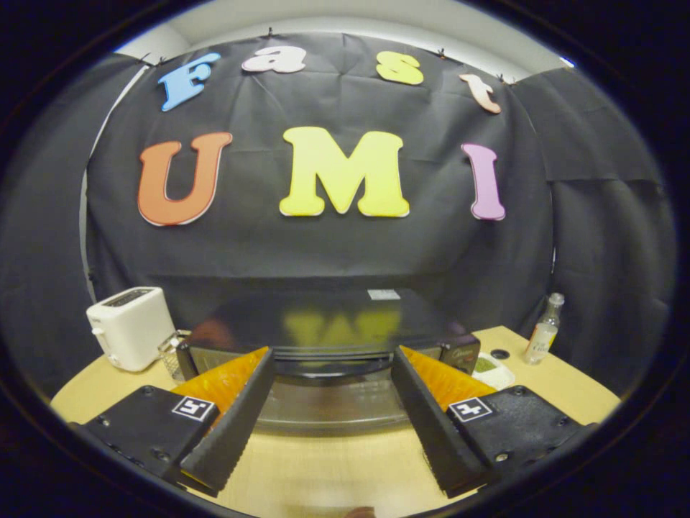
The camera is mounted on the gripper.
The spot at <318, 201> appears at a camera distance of 0.544 m.
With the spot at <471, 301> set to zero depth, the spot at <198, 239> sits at -0.140 m.
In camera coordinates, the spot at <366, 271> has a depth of 0.573 m.
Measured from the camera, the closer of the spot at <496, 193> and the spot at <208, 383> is the spot at <208, 383>.
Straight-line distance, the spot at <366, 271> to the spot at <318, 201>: 0.230 m.
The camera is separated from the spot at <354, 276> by 0.568 m.
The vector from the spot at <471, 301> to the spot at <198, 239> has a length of 0.808 m.
